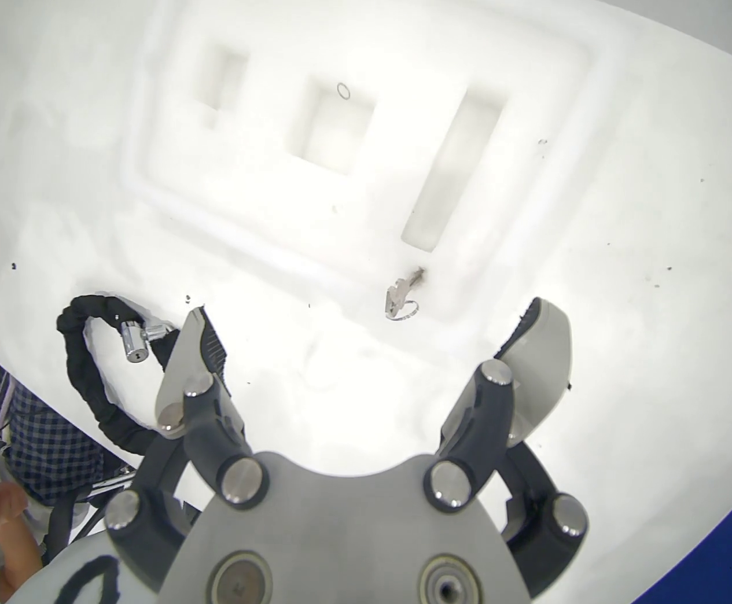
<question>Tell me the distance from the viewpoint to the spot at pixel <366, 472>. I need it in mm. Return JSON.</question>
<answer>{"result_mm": 277}</answer>
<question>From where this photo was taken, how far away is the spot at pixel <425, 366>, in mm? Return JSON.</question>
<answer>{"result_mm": 237}</answer>
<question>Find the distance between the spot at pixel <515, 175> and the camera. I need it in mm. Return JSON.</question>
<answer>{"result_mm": 159}</answer>
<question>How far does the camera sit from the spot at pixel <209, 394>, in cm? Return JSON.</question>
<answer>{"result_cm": 8}</answer>
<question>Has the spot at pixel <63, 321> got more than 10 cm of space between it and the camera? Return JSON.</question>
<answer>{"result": true}</answer>
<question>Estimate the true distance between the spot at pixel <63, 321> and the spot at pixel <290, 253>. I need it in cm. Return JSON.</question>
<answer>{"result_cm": 31}</answer>
